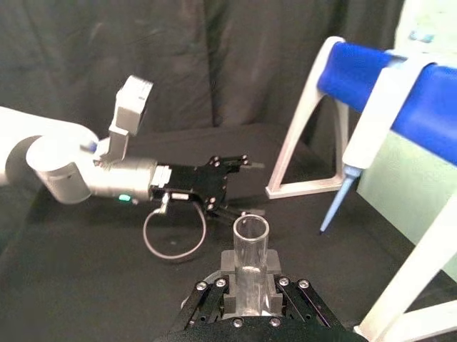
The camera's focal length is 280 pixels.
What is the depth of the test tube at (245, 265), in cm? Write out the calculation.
Physical size ≈ 1.5 cm
Opposite edges: (235, 265), (265, 265)
Apparent size = 265 − 235 = 30 px
Distance = focal length × physical size ÷ apparent size = 280 × 1.5 ÷ 30 = 14.0 cm
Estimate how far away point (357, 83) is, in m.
0.349
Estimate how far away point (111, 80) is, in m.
0.692
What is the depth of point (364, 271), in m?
0.390
